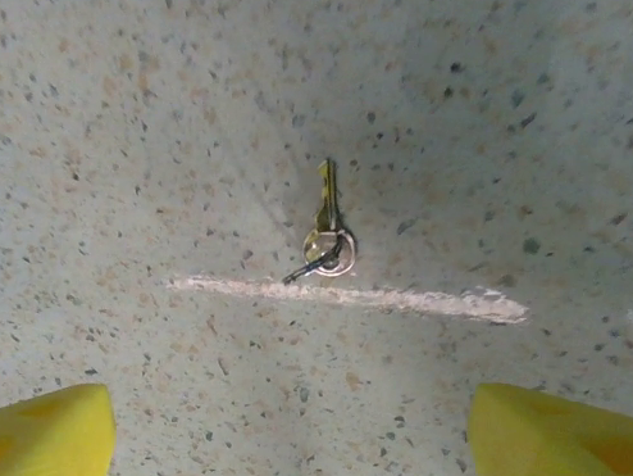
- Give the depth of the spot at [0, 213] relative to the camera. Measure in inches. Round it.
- Its depth is about 6 inches.
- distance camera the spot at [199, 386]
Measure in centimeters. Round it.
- It's roughly 16 centimeters from the lens.
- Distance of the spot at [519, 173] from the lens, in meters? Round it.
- Its depth is about 0.11 meters.
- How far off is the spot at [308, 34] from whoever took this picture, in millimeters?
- 115 millimeters, roughly.
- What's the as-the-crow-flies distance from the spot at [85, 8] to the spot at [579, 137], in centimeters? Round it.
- Roughly 13 centimeters.
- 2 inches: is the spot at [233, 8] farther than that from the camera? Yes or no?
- yes
